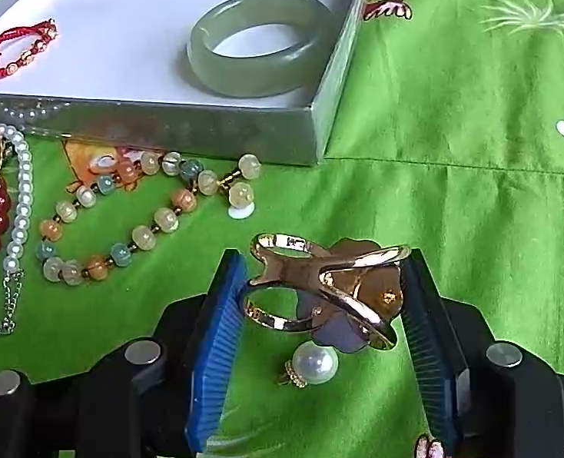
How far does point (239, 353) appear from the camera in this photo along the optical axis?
157 mm

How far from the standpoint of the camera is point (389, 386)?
5.57 inches

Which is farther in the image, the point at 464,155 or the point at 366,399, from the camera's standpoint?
the point at 464,155

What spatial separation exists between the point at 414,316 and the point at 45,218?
0.174 metres

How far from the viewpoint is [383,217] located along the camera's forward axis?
0.176m

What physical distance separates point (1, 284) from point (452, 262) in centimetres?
18.9

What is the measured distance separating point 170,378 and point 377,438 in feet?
0.252

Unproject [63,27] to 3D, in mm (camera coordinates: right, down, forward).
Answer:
(-168, -143, 306)

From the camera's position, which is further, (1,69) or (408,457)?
(1,69)

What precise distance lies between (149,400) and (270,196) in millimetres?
123

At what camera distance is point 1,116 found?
0.230 meters

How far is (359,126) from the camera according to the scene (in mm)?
205

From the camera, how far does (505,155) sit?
18.1 centimetres

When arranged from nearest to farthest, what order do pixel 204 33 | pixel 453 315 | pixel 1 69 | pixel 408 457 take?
1. pixel 453 315
2. pixel 408 457
3. pixel 204 33
4. pixel 1 69

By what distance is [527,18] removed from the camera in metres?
0.236

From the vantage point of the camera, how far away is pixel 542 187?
0.556ft

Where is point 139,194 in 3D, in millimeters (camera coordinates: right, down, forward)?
(-64, -14, 205)

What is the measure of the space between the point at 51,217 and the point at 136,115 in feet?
0.212

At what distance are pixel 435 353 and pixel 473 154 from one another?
0.395 ft

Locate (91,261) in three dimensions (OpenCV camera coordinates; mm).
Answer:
(-75, 15, 177)

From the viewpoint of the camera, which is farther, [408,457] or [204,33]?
[204,33]

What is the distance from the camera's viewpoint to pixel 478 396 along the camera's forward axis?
0.255 feet

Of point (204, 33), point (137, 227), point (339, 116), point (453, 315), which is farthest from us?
point (204, 33)
